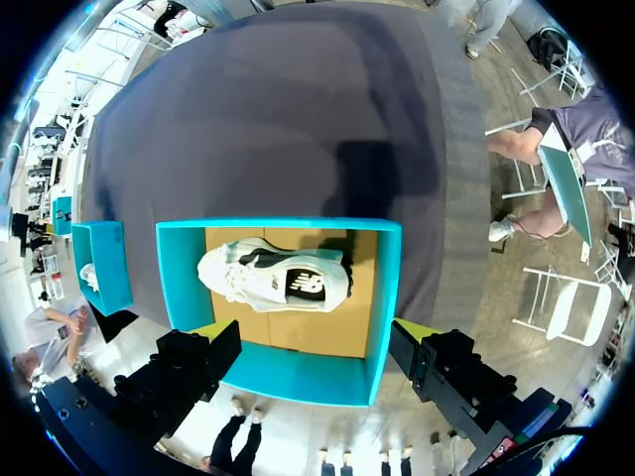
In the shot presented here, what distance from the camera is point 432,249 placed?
34.6 centimetres

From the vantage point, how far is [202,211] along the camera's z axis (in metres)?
0.411

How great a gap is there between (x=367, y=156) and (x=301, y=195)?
0.140 metres

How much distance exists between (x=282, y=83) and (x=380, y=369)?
0.549 meters

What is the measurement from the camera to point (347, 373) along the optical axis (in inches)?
13.87

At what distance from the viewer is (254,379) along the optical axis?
0.323 meters

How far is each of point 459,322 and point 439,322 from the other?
2.23 inches

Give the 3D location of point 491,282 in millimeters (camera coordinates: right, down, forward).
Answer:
(1131, 254, 985)

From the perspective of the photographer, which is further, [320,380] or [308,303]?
[320,380]

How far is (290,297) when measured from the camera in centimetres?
32.2

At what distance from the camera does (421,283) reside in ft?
1.172

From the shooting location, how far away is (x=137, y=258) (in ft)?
1.574

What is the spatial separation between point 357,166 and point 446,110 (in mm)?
238

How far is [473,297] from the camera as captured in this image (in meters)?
0.343

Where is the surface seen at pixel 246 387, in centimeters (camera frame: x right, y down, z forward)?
(-12.7, 26.3, 30.1)

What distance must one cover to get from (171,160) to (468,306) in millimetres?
781

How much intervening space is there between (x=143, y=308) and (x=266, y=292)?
0.579 m

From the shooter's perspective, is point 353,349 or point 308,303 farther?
point 353,349

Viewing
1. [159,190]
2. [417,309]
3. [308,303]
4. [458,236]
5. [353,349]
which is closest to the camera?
[308,303]

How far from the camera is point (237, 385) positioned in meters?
0.301

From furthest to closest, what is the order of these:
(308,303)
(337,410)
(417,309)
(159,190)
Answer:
(337,410) > (159,190) > (417,309) > (308,303)

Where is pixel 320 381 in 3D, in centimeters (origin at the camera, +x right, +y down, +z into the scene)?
(0.9, 26.0, 33.2)

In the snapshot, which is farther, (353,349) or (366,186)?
(353,349)
